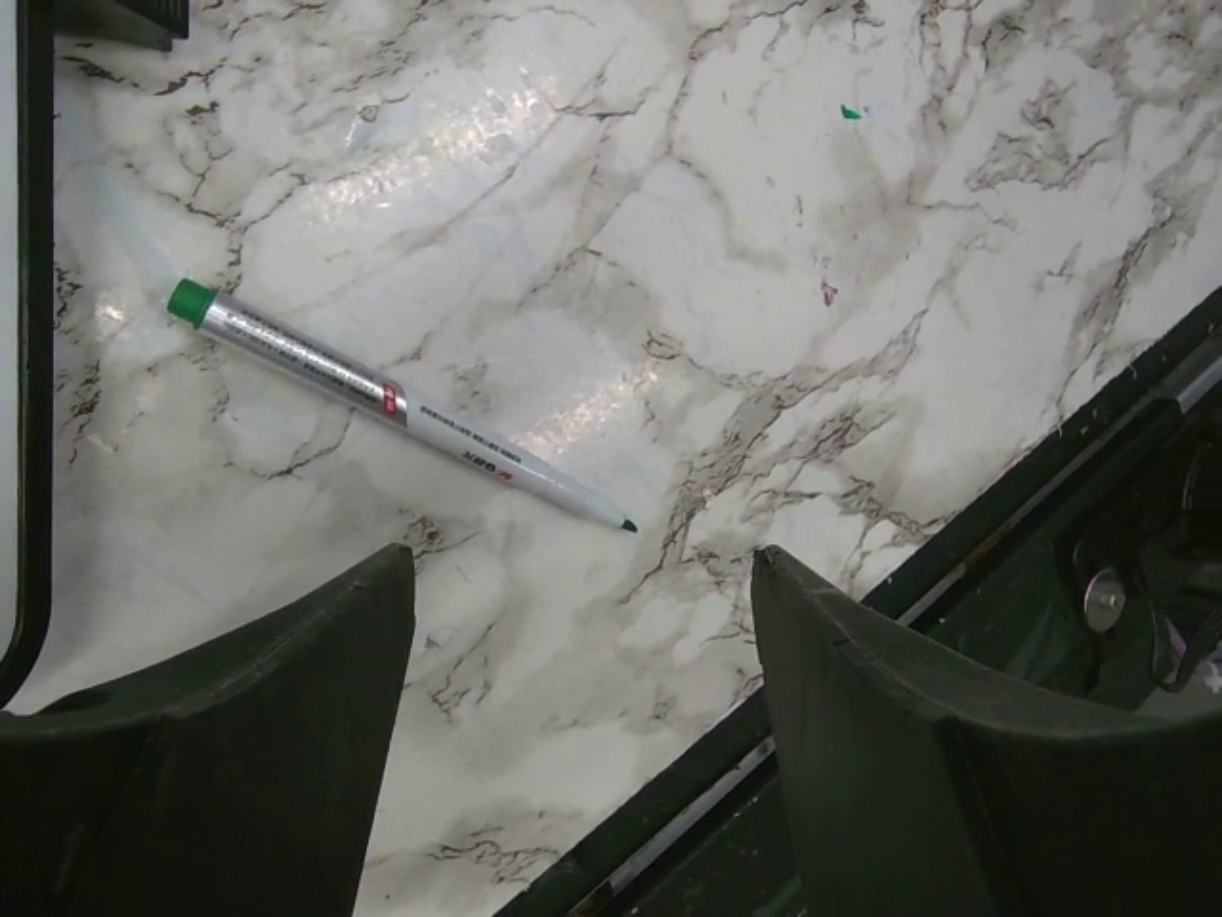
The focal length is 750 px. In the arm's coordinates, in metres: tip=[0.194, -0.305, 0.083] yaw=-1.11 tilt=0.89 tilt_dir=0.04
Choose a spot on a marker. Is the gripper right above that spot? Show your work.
Marker: at (210, 310)
Where the gripper would land: (480, 515)
Error right in the image ≈ -0.065 m
Error up in the image ≈ 0.053 m
Image right, in the arm's axes = (cos(yaw), sin(yaw)) = (cos(-1.11), sin(-1.11)) = (0.445, -0.896)
Image up, in the arm's axes = (-sin(yaw), cos(yaw)) = (0.896, 0.445)
Move = error right · image right + error up · image up = -0.065 · (0.445, -0.896) + 0.053 · (0.896, 0.445) = (0.019, 0.082) m
New position = tip + move = (0.194, -0.305) + (0.019, 0.082) = (0.213, -0.223) m
Length of the move = √(0.019² + 0.082²) = 0.084 m
Lined up (within 0.02 m)? 0.084 ≥ 0.02, so no
